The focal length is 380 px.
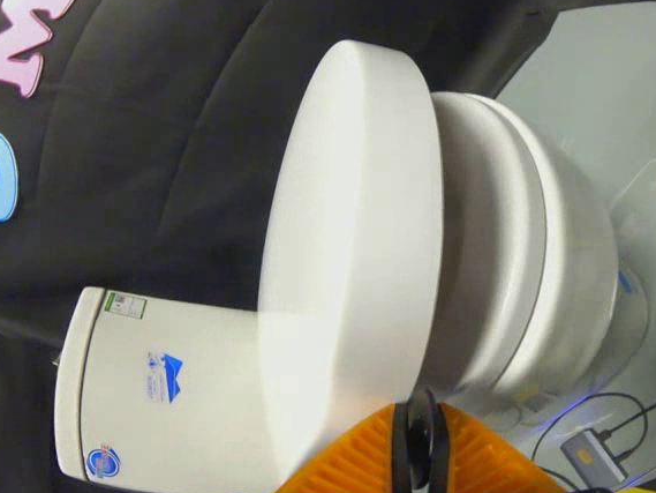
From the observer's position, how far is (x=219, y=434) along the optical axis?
382 mm

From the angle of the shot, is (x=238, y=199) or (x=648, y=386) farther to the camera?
(x=238, y=199)

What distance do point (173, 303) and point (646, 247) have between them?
67.4 centimetres

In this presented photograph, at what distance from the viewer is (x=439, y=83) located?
74.0 centimetres

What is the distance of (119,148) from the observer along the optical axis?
71.2 centimetres

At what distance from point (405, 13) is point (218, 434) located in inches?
33.93

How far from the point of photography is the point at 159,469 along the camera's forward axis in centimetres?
32.3

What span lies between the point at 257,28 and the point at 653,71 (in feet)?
2.326

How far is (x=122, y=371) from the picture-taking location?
40.8 cm

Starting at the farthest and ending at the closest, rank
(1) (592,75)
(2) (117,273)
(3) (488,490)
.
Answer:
(2) (117,273), (1) (592,75), (3) (488,490)

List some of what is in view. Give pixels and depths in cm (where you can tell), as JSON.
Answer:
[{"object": "tank", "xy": [167, 393], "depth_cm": 40.7}, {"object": "toilet", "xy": [525, 271]}, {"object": "lid", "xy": [352, 248]}]

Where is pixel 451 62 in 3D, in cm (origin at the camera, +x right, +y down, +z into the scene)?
(24.5, -46.6, 70.5)

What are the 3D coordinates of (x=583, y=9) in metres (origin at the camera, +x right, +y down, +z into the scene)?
(0.485, -0.587, 0.498)

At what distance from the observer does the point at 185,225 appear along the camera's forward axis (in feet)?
2.882

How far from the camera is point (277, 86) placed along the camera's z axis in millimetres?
690

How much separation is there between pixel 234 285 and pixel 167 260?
210 millimetres

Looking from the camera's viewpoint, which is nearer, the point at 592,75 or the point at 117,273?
the point at 592,75

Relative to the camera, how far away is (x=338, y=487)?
0.085 m
